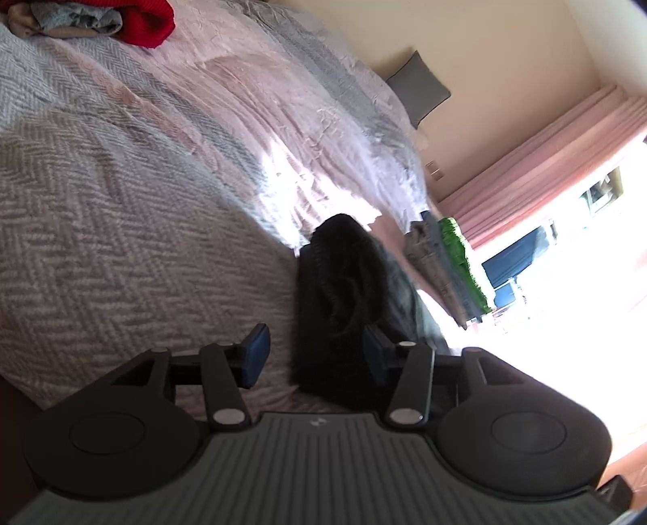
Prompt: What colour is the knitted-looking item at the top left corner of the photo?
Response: It is red.

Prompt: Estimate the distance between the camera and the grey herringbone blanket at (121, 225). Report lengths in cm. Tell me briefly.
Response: The depth is 15 cm.

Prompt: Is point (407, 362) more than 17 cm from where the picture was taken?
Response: no

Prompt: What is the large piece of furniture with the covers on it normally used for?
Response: Sleeping or resting

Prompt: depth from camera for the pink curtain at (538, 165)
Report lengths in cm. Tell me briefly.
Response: 163 cm, roughly.

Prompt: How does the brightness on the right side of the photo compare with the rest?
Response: Much brighter and overexposed

